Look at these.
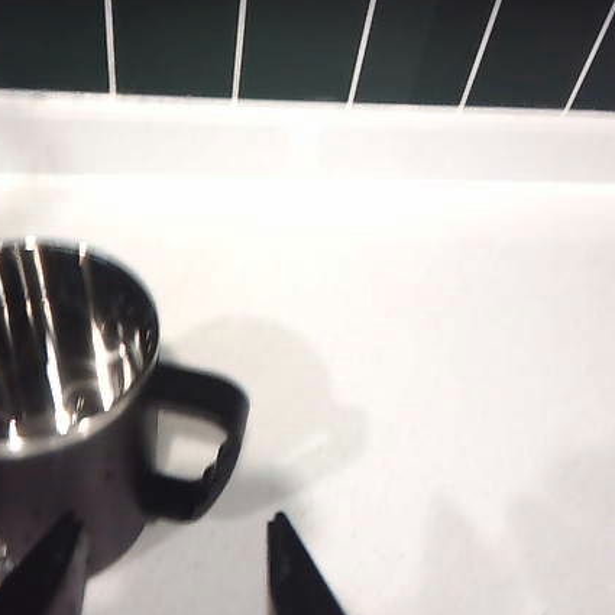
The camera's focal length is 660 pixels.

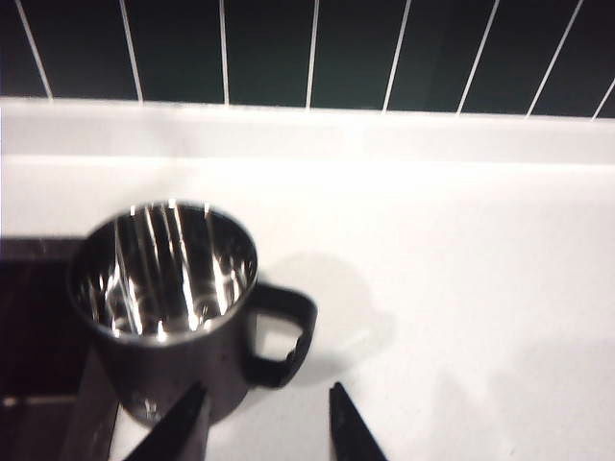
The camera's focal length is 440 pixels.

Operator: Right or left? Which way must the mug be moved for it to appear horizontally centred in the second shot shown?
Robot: Right.
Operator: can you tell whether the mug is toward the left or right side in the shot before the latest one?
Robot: Left.
